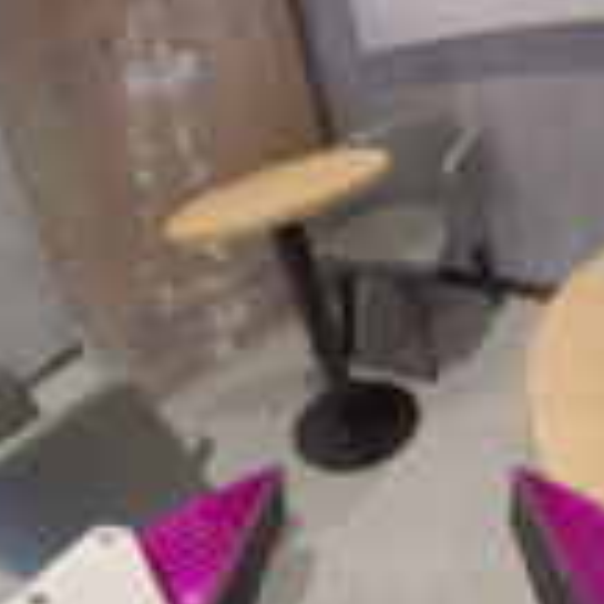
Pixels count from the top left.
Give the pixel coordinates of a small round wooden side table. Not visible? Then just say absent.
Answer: 290,196
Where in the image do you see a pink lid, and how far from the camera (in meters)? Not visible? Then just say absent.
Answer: absent
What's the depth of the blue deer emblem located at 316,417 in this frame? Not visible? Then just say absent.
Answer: absent
